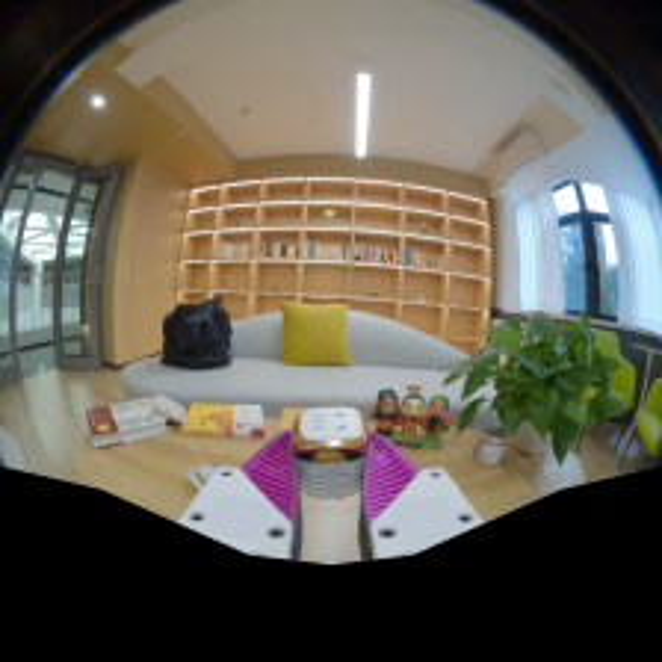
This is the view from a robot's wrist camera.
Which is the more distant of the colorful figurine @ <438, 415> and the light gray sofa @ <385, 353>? light gray sofa
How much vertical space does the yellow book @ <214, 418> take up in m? 0.026
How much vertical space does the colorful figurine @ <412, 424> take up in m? 0.123
